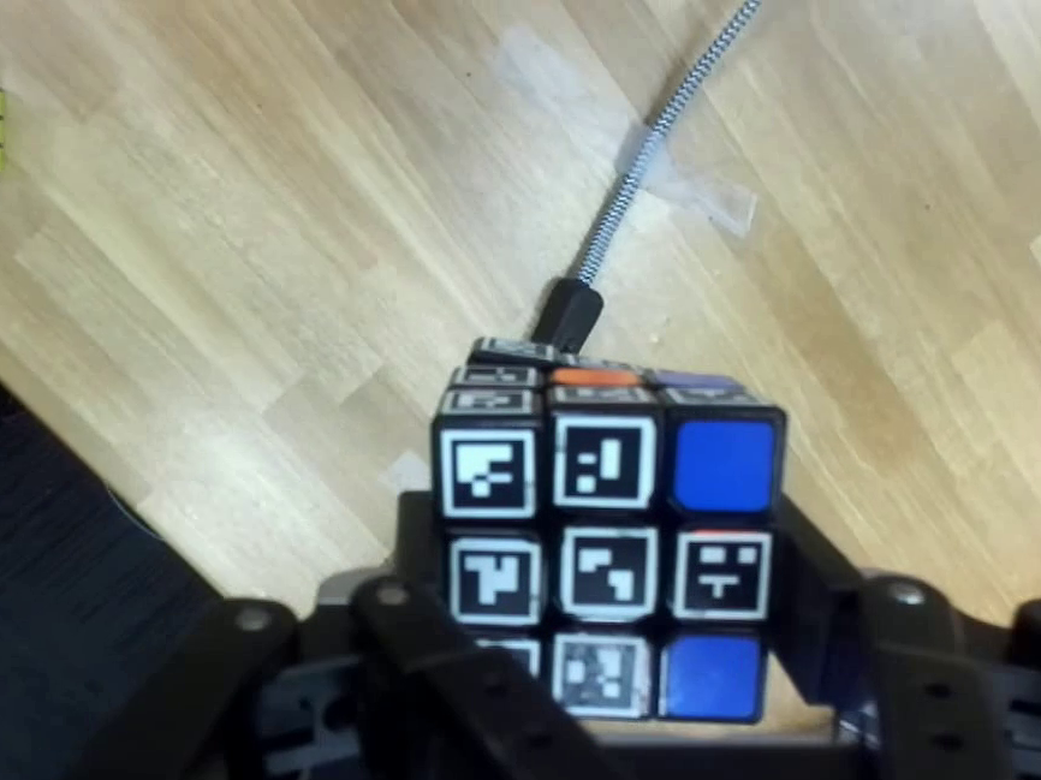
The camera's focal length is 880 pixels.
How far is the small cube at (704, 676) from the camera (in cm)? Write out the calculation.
True size ≈ 1.7 cm
Edge pixels: (660, 675), (763, 678)
Apparent size = √((763 − 660)² + (678 − 675)²) = 103 px
Distance from the camera = focal length × true size ÷ apparent size = 880 × 1.7 ÷ 103 = 14.5 cm
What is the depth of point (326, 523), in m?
0.38
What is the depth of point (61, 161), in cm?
32.4
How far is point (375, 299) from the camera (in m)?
0.35
